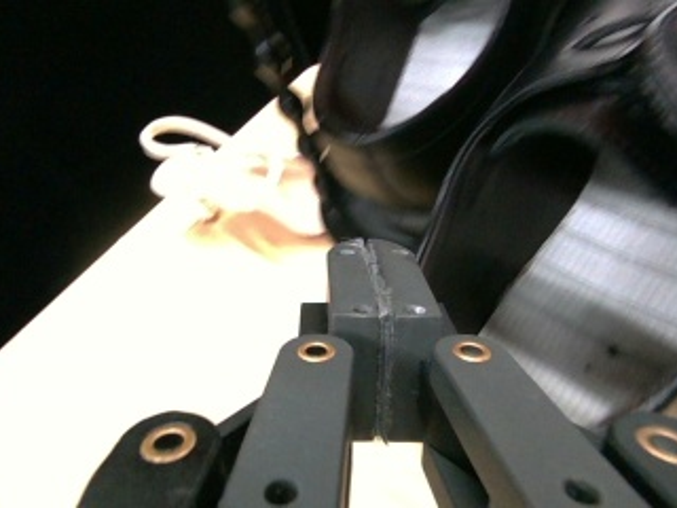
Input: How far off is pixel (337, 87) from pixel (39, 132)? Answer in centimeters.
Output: 84.9
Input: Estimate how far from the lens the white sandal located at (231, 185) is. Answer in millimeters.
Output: 402
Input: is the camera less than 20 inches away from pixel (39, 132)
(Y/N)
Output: N
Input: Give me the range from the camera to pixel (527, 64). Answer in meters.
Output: 0.167
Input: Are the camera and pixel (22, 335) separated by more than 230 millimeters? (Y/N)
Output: Y
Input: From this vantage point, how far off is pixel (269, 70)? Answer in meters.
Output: 0.212
